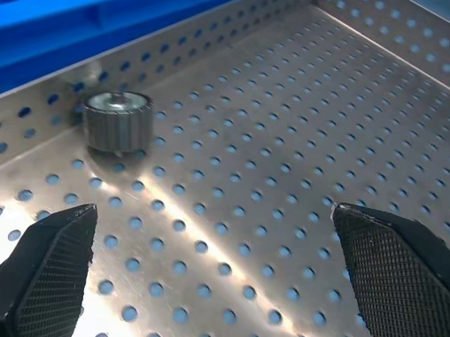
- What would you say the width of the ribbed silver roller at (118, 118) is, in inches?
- 1.4 inches.
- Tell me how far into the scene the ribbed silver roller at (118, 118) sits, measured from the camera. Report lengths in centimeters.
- 18.0 centimeters.
